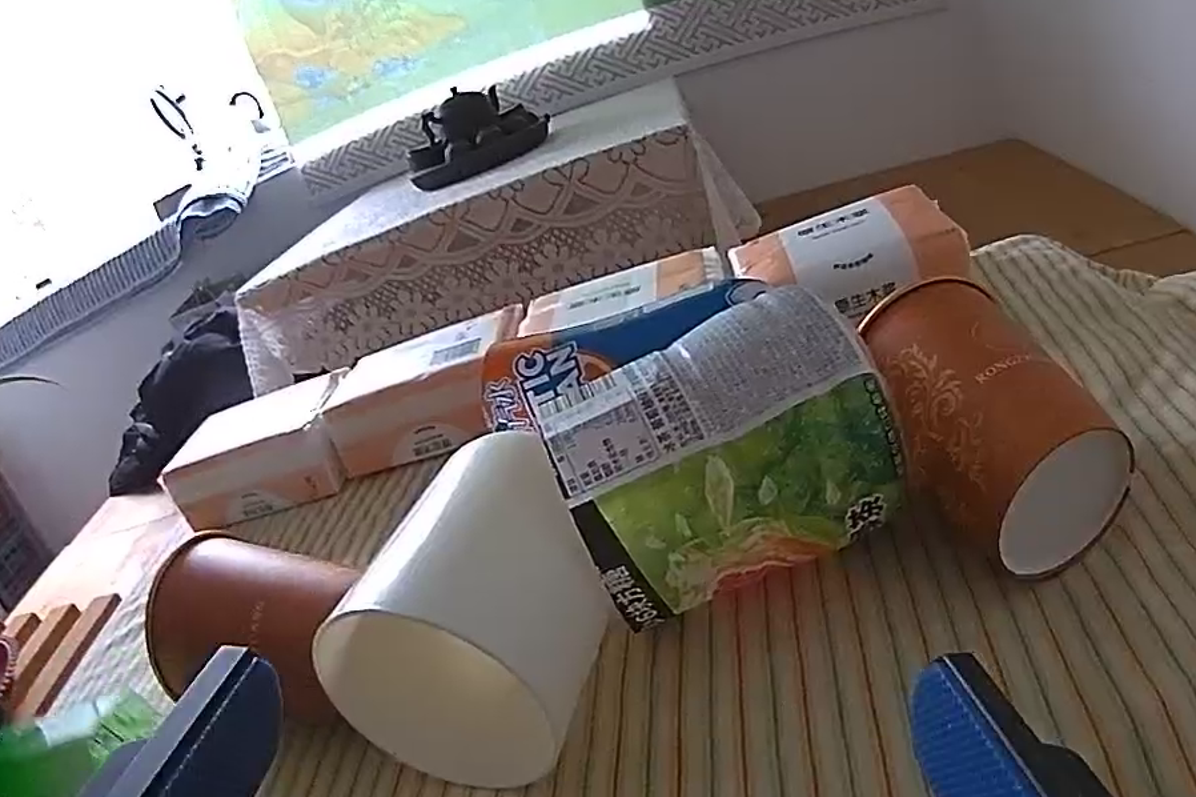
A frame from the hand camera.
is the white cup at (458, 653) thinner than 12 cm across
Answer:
Yep
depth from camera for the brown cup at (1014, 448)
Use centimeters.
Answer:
Approx. 20 cm
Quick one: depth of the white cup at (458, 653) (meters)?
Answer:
Approx. 0.19 m
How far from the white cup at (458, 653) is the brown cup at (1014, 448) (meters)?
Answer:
Approx. 0.15 m
